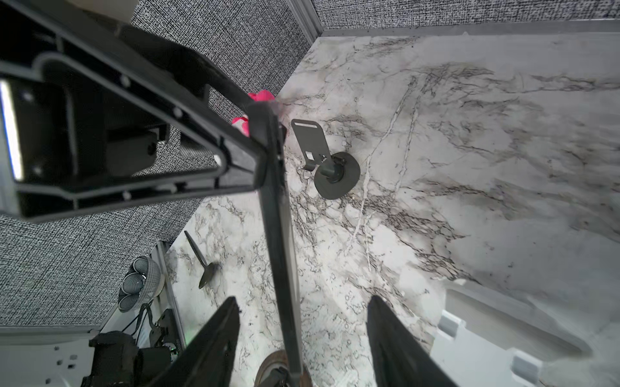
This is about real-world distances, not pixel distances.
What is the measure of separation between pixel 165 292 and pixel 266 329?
0.323 metres

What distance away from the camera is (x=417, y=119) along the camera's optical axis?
0.337 meters

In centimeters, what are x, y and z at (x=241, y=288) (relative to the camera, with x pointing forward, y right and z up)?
(39.5, -10.8, -17.7)

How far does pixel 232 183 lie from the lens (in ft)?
0.271

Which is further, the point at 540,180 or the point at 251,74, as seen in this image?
the point at 251,74

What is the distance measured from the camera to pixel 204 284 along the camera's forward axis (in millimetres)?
440

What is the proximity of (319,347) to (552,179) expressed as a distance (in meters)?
0.320

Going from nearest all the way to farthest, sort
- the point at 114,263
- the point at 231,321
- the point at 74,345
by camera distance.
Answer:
the point at 231,321 → the point at 74,345 → the point at 114,263

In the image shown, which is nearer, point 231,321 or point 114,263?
point 231,321

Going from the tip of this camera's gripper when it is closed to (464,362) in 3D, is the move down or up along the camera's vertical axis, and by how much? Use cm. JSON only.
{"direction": "down", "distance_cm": 10.5}

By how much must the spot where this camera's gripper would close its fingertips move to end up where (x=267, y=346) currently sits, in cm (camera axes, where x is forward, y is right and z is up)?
(22.9, -4.8, -17.6)

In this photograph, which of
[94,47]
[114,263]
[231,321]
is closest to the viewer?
[94,47]

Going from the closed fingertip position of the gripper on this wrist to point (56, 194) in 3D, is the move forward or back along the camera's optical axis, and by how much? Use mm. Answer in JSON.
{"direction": "back", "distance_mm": 21}

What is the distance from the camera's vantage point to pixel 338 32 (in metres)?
0.575

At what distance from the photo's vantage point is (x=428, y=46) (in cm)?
38.1

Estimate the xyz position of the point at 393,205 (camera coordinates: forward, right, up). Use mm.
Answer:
(306, 131, -27)

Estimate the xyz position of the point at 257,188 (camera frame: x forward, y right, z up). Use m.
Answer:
(0.085, -0.017, -0.001)

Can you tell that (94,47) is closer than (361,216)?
Yes

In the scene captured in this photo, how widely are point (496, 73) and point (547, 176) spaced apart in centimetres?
15.4

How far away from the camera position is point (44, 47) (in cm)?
6.3

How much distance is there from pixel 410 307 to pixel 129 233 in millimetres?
668

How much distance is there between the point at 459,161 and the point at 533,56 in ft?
0.531

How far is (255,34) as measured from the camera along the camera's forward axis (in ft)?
1.876

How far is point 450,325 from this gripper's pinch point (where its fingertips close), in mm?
186

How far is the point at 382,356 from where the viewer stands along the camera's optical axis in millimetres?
78

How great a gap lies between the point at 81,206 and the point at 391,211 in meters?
0.307

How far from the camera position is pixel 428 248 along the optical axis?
26.2cm
